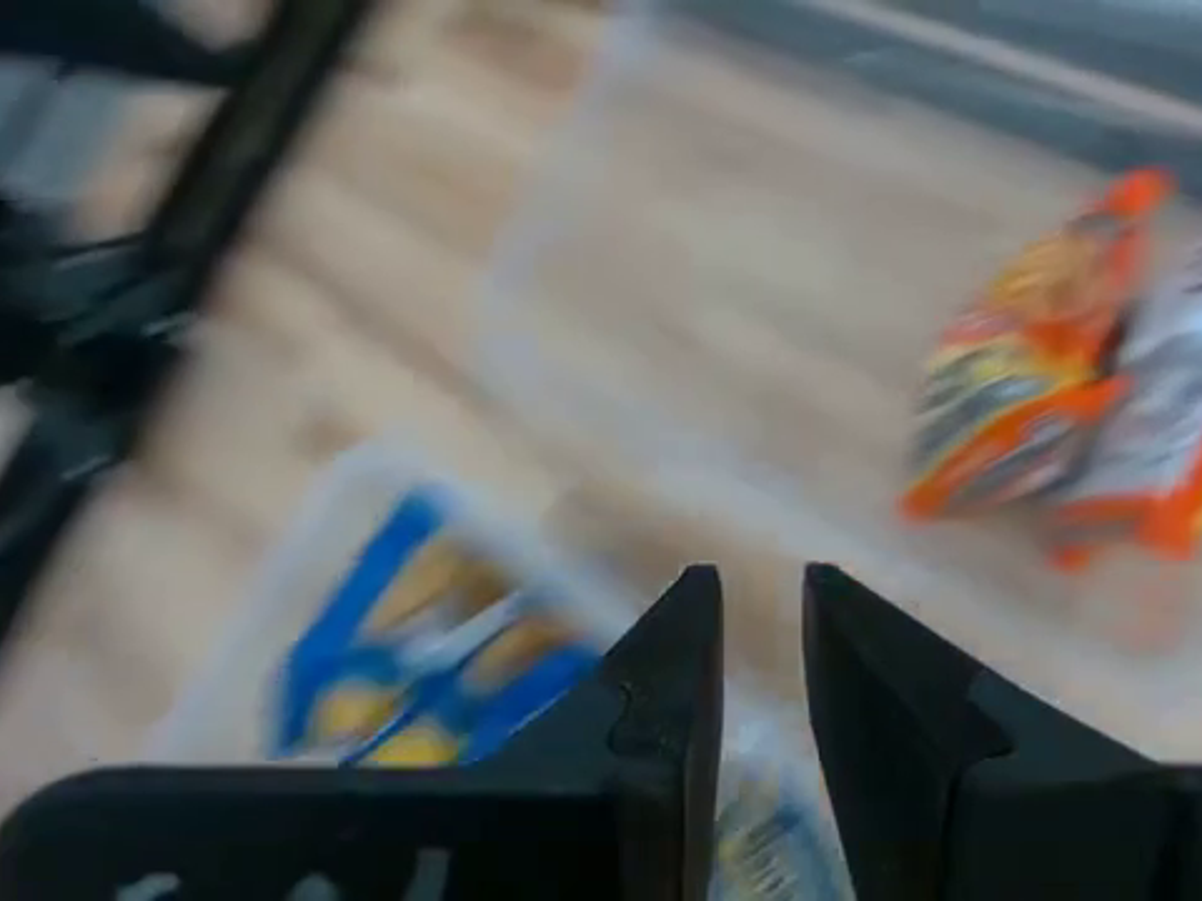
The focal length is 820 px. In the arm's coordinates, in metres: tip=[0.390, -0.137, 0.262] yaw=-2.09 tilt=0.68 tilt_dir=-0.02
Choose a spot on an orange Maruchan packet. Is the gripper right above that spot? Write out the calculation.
Orange Maruchan packet: pixel (1017, 396)
Where the gripper would land: (941, 631)
Gap right in the image ~ 0.037 m
Gap up in the image ~ 0.078 m
Image right, in the arm's axes = (cos(yaw), sin(yaw)) = (cos(-2.09), sin(-2.09)) = (-0.496, -0.868)
Image up, in the arm's axes = (-sin(yaw), cos(yaw)) = (0.868, -0.496)
Move = gap right * image right + gap up * image up = 0.037 * (-0.496, -0.868) + 0.078 * (0.868, -0.496) = (0.049, -0.071) m
New position = tip + move = (0.390, -0.137) + (0.049, -0.071) = (0.439, -0.208) m
Length of the move = sqrt(0.049**2 + (-0.071)**2) = 0.086 m
Lined up (within 0.02 m)? 0.086 >= 0.02, so no
